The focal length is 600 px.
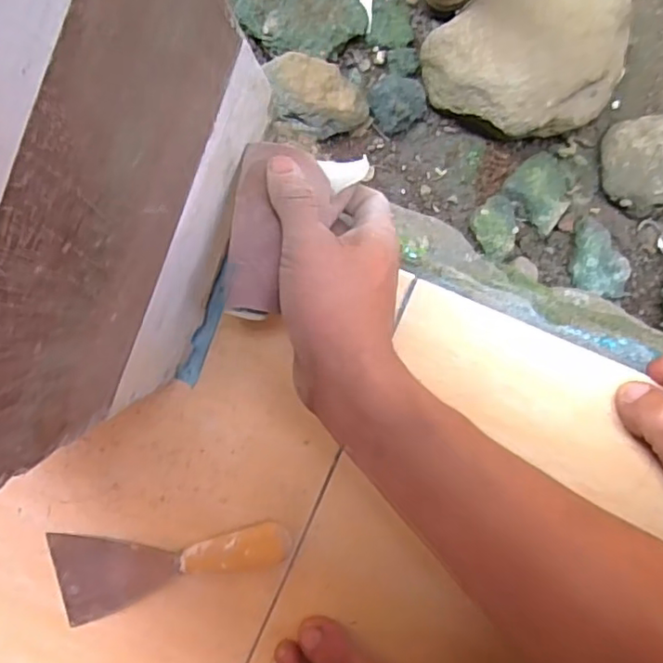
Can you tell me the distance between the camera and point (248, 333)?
40.5 cm

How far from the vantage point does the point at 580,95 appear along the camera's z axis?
2.456ft

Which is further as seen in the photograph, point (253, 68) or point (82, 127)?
point (253, 68)

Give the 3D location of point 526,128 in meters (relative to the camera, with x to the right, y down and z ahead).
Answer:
(0.242, -0.253, 0.749)

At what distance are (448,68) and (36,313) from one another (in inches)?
26.67

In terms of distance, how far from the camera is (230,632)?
17.11 inches

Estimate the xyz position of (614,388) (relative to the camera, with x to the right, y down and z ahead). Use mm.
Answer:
(185, 37, 392)

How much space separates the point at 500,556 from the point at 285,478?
191 millimetres

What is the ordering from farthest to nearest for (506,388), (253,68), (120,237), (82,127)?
(506,388)
(253,68)
(120,237)
(82,127)

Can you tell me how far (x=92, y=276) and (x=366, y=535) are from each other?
0.934 feet

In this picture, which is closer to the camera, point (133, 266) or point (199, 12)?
point (199, 12)

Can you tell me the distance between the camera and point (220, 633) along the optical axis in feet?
1.424

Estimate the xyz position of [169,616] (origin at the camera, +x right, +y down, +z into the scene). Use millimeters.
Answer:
(-116, 203, 429)

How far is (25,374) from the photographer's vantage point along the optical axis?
0.613 feet

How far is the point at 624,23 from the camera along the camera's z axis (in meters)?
0.740

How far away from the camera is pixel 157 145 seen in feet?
0.705

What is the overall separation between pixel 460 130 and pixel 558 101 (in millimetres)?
126

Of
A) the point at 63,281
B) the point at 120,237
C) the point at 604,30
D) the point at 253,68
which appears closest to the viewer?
the point at 63,281

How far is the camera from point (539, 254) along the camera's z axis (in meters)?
0.809

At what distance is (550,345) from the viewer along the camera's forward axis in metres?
0.389

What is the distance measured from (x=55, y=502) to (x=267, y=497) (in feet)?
0.501

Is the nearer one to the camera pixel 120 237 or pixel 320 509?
pixel 120 237

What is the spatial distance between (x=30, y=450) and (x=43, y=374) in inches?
1.36
